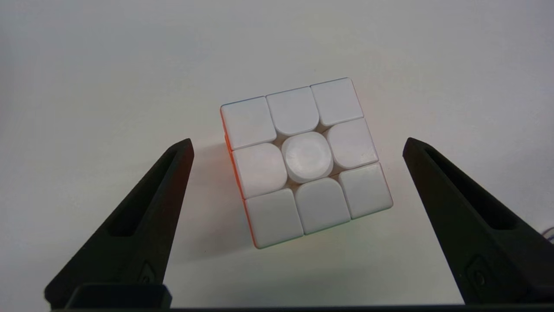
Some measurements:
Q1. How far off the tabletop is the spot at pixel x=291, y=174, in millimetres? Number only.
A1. 56

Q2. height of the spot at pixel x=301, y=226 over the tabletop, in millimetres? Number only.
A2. 56

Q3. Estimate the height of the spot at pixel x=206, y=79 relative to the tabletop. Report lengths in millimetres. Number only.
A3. 0

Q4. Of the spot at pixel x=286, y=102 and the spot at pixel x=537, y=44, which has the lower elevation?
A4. spot at pixel x=537, y=44

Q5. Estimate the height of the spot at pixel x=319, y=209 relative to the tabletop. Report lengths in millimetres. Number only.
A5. 56

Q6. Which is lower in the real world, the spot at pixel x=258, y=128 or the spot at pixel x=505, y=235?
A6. spot at pixel x=258, y=128

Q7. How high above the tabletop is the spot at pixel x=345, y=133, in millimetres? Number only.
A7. 56

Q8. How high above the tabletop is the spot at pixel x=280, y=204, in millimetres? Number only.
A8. 56

